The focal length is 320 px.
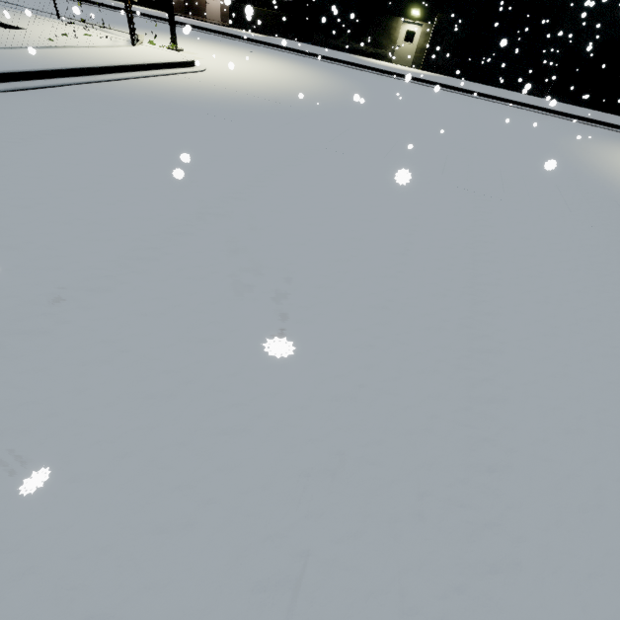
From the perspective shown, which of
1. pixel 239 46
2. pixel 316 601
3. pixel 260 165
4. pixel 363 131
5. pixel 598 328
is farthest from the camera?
pixel 239 46

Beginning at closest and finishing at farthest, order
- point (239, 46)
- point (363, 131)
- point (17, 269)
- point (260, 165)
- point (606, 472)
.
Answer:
point (606, 472), point (17, 269), point (260, 165), point (363, 131), point (239, 46)

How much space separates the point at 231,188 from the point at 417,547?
5.09 meters

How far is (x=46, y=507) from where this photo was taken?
1.83 m

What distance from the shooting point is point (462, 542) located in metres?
2.00

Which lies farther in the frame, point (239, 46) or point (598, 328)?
point (239, 46)

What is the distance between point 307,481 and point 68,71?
11.3 m

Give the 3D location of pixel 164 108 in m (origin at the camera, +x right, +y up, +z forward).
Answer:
(-3.60, 4.98, 7.79)

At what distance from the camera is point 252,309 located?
3220 millimetres

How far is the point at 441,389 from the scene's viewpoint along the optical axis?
2.84m

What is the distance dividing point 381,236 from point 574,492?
11.6 feet

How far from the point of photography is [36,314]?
9.13ft

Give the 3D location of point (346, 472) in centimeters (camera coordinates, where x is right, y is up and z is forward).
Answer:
(25, -114, 222)

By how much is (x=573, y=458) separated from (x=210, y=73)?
1484cm

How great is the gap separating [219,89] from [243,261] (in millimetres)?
9311

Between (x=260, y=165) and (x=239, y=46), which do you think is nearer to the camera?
(x=260, y=165)

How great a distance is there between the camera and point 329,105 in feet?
35.7

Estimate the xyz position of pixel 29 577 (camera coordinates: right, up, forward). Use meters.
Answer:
(-1.43, -1.36, 1.61)

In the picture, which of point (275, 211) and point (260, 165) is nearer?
point (275, 211)

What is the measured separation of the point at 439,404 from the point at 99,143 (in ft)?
22.4

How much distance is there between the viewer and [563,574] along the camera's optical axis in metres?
1.97

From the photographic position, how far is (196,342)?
112 inches

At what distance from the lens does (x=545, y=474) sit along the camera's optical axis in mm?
2425
